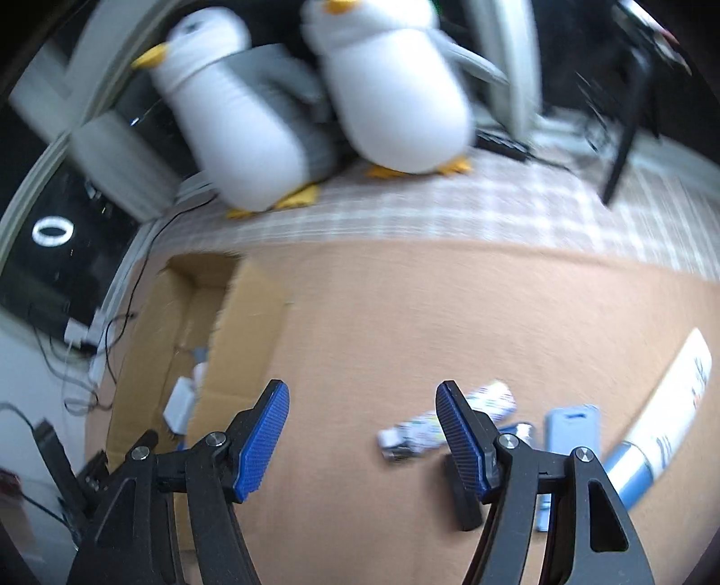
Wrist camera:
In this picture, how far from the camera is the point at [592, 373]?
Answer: 12.9 cm
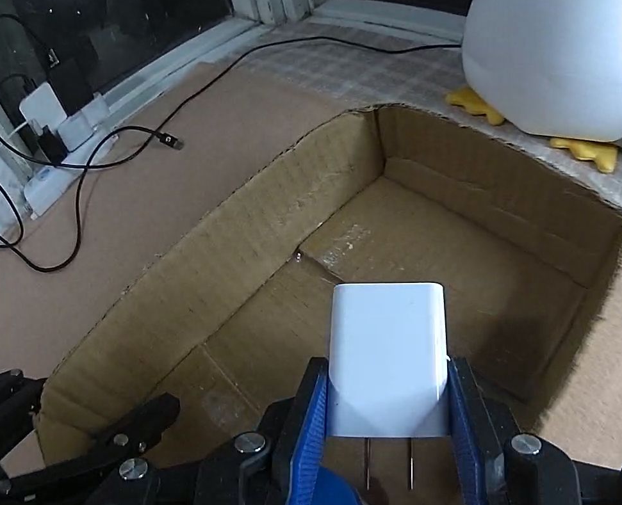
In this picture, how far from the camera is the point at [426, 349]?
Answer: 10.5 cm
